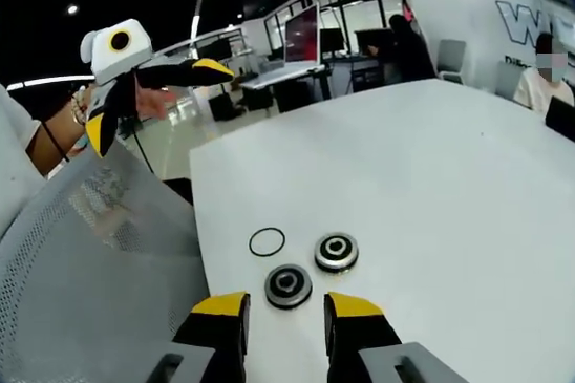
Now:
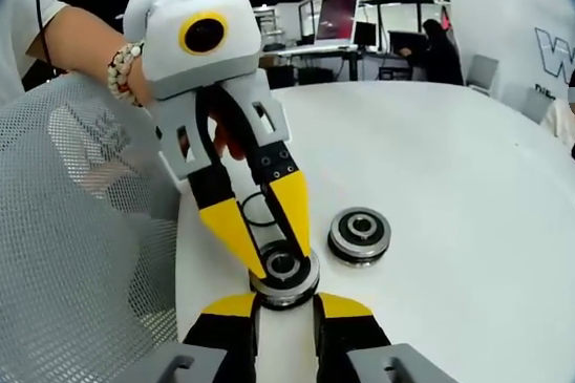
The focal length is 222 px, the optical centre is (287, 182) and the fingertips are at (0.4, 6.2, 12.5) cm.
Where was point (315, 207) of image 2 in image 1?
[301, 235]
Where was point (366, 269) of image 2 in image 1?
[346, 274]
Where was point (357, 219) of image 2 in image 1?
[332, 243]
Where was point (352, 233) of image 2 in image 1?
[329, 253]
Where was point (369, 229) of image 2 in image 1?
[342, 248]
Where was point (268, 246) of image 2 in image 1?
[274, 270]
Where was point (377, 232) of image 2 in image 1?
[347, 249]
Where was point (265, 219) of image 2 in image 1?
[269, 250]
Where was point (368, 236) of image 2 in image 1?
[342, 253]
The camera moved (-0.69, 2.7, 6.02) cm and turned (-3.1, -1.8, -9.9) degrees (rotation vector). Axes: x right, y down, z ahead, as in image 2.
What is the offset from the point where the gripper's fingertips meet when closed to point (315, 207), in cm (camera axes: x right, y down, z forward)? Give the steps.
Same point in image 1: (301, 235)
Lens distortion: too large to triangulate
Estimated depth ≈ 18.5 cm
Right of the camera = (x − centre x) × depth ÷ focal length = (315 − 287) × 18.5 ÷ 222 = 2.3 cm
Down from the camera = (y − centre y) × depth ÷ focal length = (207 − 182) × 18.5 ÷ 222 = 2.1 cm
Offset = (right, down, depth) − fingertips = (2.3, 2.1, 18.5) − (0.4, 6.2, 12.5) = (1.9, -4.1, 6.0) cm
If I closed now, would that point be between the fingertips? no
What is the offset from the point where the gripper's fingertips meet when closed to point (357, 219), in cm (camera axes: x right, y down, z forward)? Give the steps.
Same point in image 1: (332, 243)
Lens distortion: small
With the camera's turn undone = (332, 243) rotated by (3.1, 1.8, 9.9) degrees = (329, 238)
Parallax in x = 329 − 357 = -28 px
Pixels from centre = 329 − 287 = 42 px
Depth = (focal length × move right − pixels from centre × move ahead) ÷ parallax = (222 × (-0.69) − 42 × 6.02) ÷ (-28) = (-153.18 − 252.84) ÷ (-28) = -406.02 ÷ (-28) = 14.5 cm
Right of the camera ≈ 4.7 cm
Down from the camera ≈ 2.5 cm
Offset = (right, down, depth) − fingertips = (4.7, 2.5, 14.5) − (0.4, 6.2, 12.5) = (4.3, -3.7, 2.0) cm
If I closed now, would that point be between the fingertips? no
